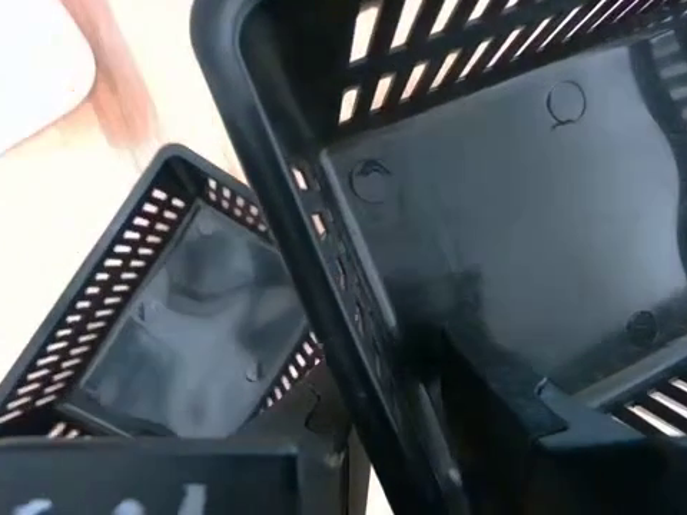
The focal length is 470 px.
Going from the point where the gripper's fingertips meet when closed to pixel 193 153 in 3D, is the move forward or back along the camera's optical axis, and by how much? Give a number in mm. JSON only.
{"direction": "forward", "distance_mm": 80}

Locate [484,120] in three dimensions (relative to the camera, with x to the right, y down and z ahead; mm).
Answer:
(48, -46, 154)

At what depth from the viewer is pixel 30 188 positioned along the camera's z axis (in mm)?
231

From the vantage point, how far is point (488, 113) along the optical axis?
0.154 meters

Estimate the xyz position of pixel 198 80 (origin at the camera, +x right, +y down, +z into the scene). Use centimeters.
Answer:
(-7.4, -9.0, 24.1)

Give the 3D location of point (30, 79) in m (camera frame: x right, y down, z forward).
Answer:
(-0.149, -0.085, 0.228)

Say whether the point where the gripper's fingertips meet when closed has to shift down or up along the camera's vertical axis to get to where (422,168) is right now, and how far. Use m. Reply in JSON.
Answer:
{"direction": "up", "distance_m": 0.048}

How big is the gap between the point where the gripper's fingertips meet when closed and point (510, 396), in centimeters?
3.9

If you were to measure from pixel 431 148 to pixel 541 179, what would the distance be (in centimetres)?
4.2

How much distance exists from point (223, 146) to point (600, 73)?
177 mm

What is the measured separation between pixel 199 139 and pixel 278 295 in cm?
9.1

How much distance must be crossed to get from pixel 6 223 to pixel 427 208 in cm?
20.5

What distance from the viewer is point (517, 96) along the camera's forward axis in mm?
156

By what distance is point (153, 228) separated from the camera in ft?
0.717

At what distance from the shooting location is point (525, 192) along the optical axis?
157 millimetres

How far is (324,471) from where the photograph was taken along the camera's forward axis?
5.2cm

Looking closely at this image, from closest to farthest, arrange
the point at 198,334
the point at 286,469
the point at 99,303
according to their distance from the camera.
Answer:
the point at 286,469, the point at 99,303, the point at 198,334

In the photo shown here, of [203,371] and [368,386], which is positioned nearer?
[368,386]

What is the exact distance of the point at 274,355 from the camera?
0.257 meters

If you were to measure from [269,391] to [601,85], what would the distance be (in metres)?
0.214

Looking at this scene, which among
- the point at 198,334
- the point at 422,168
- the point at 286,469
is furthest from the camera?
the point at 198,334

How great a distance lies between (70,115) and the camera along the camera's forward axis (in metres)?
0.232

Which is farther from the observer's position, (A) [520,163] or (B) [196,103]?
(B) [196,103]

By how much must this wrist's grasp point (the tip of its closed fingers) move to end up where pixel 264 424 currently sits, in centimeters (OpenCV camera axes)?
(-2.7, 0.3, -4.6)

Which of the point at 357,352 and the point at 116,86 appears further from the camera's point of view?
the point at 116,86

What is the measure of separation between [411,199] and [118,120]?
16.7cm

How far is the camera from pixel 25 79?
228 mm
